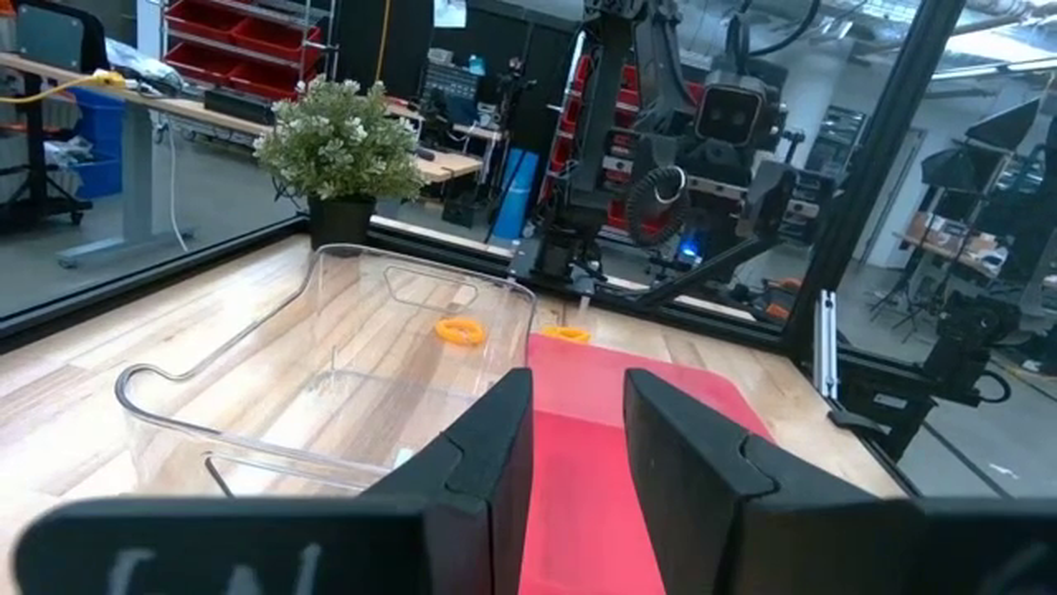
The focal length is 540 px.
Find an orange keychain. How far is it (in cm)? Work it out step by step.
Location: (459, 331)
Opposite edges: (436, 331), (484, 331)
Apparent size = 484 - 436 = 48 px
True size: about 5.3 cm
Distance from the camera = focal length * true size / apparent size = 540 * 5.3 / 48 = 59.6 cm
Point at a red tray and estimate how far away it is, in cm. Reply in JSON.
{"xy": [207, 25], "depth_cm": 339.7}
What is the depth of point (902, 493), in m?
0.504
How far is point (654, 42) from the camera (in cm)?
59.0
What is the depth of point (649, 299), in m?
0.821
